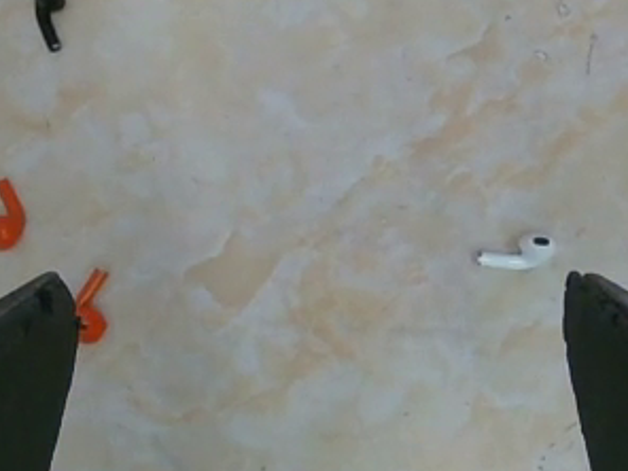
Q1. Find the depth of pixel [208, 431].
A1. 35.0 cm

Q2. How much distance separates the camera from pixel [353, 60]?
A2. 37.0 cm

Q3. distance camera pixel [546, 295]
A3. 35.0 cm

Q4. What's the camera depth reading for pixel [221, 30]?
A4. 37.5 cm

